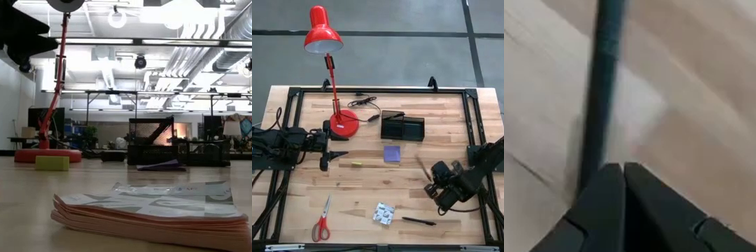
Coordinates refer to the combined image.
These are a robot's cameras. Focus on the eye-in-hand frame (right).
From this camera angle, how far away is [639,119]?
178mm

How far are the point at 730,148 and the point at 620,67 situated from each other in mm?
56

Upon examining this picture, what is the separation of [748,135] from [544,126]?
8.5 centimetres

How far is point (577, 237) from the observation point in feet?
0.221

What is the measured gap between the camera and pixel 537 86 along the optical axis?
0.174 m

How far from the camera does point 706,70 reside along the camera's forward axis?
18.5cm

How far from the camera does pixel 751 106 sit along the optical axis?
0.186 metres

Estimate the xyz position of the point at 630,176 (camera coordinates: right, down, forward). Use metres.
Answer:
(0.000, 0.011, 0.097)

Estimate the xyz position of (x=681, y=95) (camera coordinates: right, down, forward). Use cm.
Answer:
(2.1, -1.3, 18.2)

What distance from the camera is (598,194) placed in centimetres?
8.5

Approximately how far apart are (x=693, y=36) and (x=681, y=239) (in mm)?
132

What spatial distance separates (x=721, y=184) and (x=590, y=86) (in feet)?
0.218

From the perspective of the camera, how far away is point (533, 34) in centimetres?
17.7

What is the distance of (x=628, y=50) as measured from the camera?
18.1cm

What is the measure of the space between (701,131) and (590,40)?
0.196ft

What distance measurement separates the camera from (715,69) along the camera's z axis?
0.609ft

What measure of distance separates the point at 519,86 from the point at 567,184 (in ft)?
0.147

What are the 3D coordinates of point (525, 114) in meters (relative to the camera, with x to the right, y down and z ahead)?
(-0.043, -0.005, 0.172)
